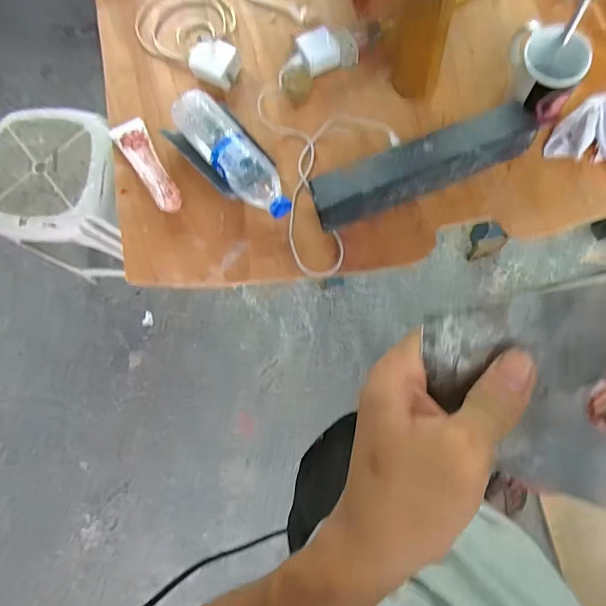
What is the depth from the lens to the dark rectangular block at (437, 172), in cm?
55.9
